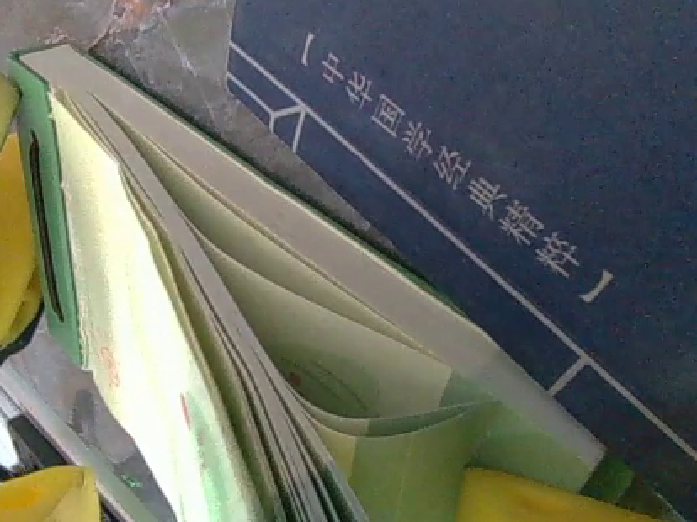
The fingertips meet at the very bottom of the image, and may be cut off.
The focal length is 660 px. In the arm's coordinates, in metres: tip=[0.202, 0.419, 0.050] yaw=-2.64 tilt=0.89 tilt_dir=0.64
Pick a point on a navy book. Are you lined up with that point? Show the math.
Navy book: pixel (534, 58)
Spot straight below the gripper: (277, 498)
Gap right in the image ≈ 0.013 m
Gap up in the image ≈ 0.061 m
Image right, in the arm's axes = (cos(yaw), sin(yaw)) = (cos(-2.64), sin(-2.64)) = (-0.877, -0.481)
Image up, in the arm's axes = (-sin(yaw), cos(yaw)) = (0.481, -0.877)
Move = gap right × image right + gap up × image up = 0.013 × (-0.877, -0.481) + 0.061 × (0.481, -0.877) = (0.018, -0.060) m
New position = tip + move = (0.202, 0.419) + (0.018, -0.060) = (0.220, 0.359) m
Distance to move = √(0.018² + (-0.060)²) = 0.063 m
Lined up (within 0.02 m)? 0.063 ≥ 0.02, so no
